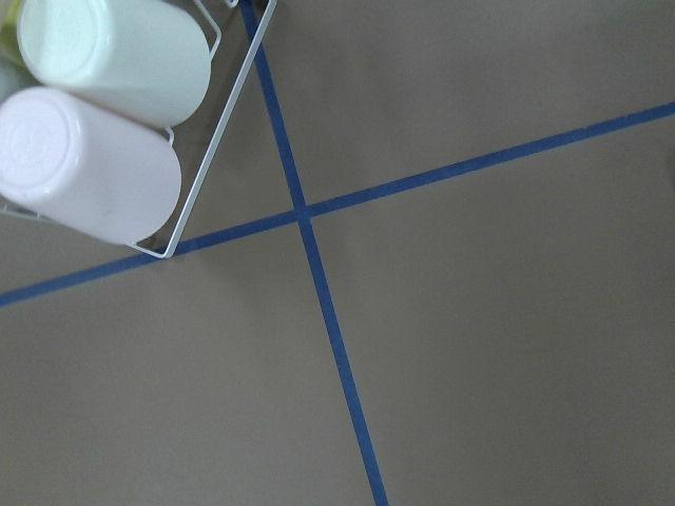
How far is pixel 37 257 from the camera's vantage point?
1.326ft

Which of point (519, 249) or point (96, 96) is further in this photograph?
point (519, 249)

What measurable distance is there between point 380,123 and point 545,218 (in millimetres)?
154

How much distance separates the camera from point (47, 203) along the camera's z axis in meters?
0.24

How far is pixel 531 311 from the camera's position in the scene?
0.39 m

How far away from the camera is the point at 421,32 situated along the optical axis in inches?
15.88

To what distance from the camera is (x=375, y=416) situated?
391 mm

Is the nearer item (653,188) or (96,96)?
(96,96)

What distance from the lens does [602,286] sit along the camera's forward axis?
390 mm

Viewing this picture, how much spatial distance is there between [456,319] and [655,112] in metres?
0.23

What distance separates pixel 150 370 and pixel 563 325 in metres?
0.33

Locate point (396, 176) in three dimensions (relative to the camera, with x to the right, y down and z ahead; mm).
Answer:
(47, -65, 400)

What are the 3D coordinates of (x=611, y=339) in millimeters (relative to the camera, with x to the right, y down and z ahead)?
(217, 67, 388)

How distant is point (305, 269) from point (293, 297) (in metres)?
0.03

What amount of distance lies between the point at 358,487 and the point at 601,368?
0.21 m

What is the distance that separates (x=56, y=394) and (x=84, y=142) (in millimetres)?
253

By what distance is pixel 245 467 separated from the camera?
392mm

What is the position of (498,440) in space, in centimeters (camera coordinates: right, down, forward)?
(12.7, 14.6, 38.7)

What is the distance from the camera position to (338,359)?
1.295 ft

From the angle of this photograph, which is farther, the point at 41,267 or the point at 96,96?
the point at 41,267

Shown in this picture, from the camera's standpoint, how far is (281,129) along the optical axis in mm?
404
